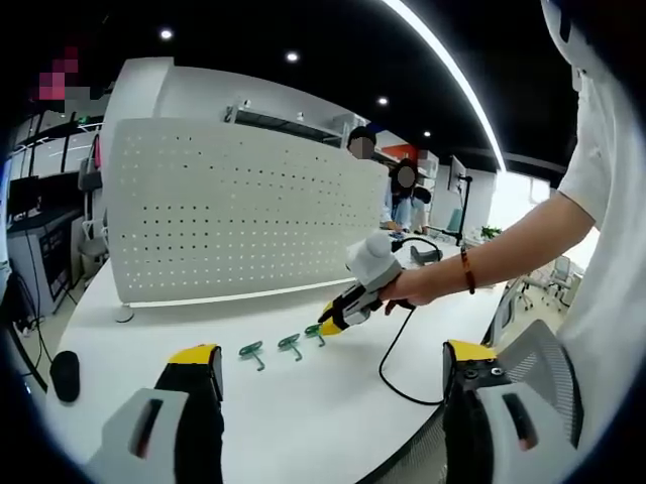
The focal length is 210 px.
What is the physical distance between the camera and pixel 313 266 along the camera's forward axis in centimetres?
55.6

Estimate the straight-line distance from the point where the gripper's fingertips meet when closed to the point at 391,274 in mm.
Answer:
198

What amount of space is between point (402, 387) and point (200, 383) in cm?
30.8

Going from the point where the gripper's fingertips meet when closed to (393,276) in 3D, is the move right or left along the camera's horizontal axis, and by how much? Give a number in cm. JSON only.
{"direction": "right", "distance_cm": 9.7}

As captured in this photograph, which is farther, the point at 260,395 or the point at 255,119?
the point at 255,119

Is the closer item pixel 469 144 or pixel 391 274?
pixel 391 274

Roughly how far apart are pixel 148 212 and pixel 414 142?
5421mm

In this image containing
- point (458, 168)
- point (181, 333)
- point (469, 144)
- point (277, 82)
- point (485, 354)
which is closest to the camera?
point (485, 354)

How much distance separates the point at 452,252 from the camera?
4.658 ft

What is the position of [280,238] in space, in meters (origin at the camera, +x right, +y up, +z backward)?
(-0.108, 0.019, -0.472)

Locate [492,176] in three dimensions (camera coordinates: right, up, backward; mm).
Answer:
(4403, 1888, -4265)

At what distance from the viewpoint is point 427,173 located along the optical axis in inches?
173.68

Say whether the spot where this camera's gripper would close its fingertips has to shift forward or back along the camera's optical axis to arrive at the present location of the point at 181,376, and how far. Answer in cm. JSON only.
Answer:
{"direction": "back", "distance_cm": 6.2}

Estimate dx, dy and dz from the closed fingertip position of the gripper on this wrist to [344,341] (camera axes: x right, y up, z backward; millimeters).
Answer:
(33, -126, -247)

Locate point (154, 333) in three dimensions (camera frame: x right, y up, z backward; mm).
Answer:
(-305, -151, -259)

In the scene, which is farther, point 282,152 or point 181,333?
point 282,152

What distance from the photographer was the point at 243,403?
20.1cm

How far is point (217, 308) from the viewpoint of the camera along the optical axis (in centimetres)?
39.3

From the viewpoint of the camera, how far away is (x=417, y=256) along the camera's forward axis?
92.5 cm

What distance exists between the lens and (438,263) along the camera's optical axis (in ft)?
0.91

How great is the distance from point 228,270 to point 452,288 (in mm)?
417

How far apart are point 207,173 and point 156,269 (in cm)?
21.2

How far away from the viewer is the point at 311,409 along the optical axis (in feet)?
0.71

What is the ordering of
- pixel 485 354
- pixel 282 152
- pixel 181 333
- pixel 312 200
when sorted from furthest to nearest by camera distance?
pixel 312 200 → pixel 282 152 → pixel 181 333 → pixel 485 354

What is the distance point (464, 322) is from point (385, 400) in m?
0.37

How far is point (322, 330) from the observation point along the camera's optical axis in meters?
0.34

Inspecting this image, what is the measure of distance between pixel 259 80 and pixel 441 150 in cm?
463.2
